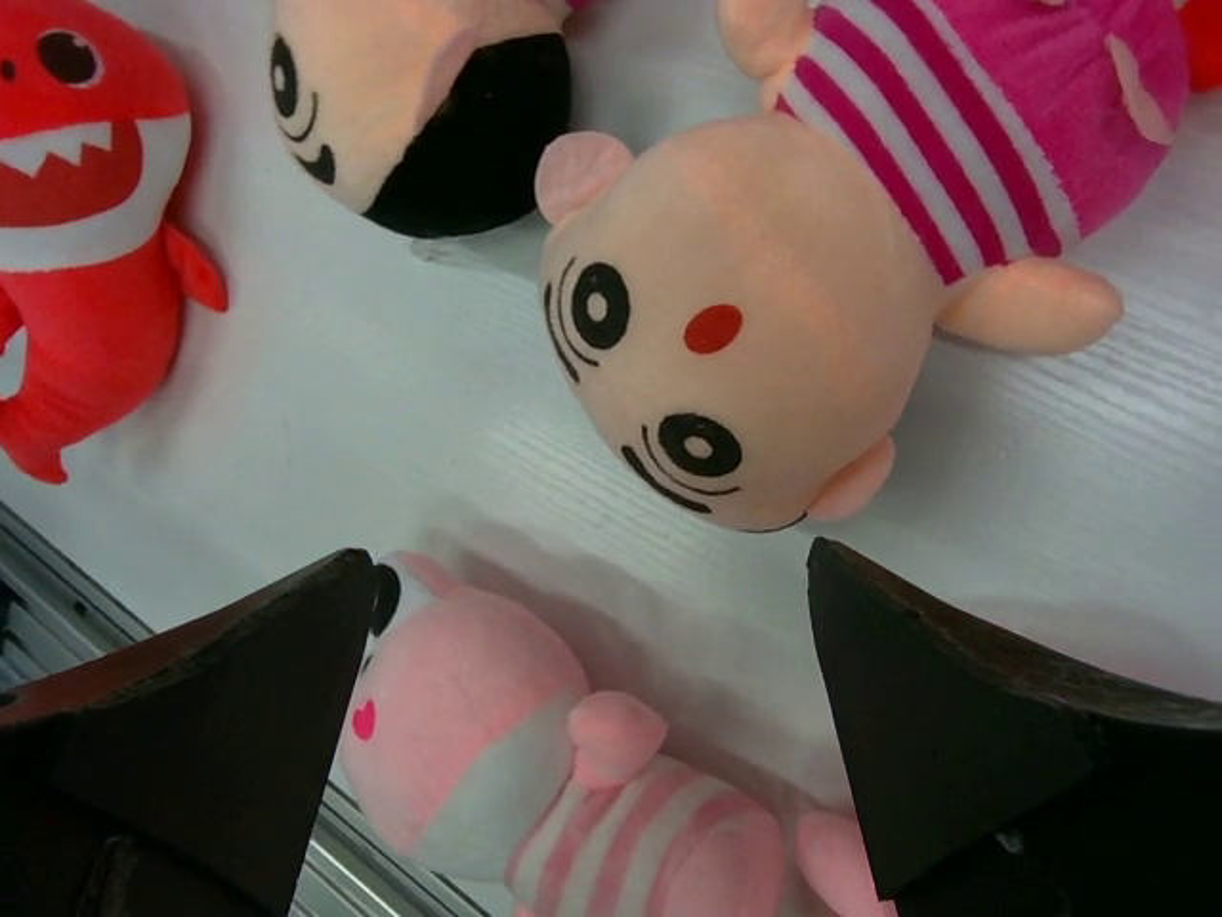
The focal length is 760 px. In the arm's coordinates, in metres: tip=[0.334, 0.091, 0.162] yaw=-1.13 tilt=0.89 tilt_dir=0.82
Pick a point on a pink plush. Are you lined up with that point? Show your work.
Pink plush: at (749, 281)
Where the gripper would land if lowered straight down: (698, 517)
Offset right in the image ≈ 0.022 m
Offset up in the image ≈ 0.059 m
Image right, in the arm's axes = (cos(yaw), sin(yaw)) = (cos(-1.13), sin(-1.13)) = (0.427, -0.904)
Image up, in the arm's axes = (-sin(yaw), cos(yaw)) = (0.904, 0.427)
Move = offset right × image right + offset up × image up = 0.022 × (0.427, -0.904) + 0.059 × (0.904, 0.427) = (0.063, 0.005) m
Target = tip + move = (0.334, 0.091) + (0.063, 0.005) = (0.397, 0.096) m
Length of the move = √(0.063² + 0.005²) = 0.063 m
Lined up (within 0.02 m)? 0.063 ≥ 0.02, so no
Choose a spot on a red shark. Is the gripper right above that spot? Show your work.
Red shark: at (100, 272)
Where the gripper would land if lowered straight down: (698, 517)
Offset right in the image ≈ -0.284 m
Offset up in the image ≈ 0.095 m
Image right, in the arm's axes = (cos(yaw), sin(yaw)) = (cos(-1.13), sin(-1.13)) = (0.427, -0.904)
Image up, in the arm's axes = (-sin(yaw), cos(yaw)) = (0.904, 0.427)
Move = offset right × image right + offset up × image up = -0.284 × (0.427, -0.904) + 0.095 × (0.904, 0.427) = (-0.035, 0.297) m
Target = tip + move = (0.334, 0.091) + (-0.035, 0.297) = (0.299, 0.388) m
Length of the move = √((-0.035)² + 0.297²) = 0.299 m
Lined up (within 0.02 m)? 0.299 ≥ 0.02, so no
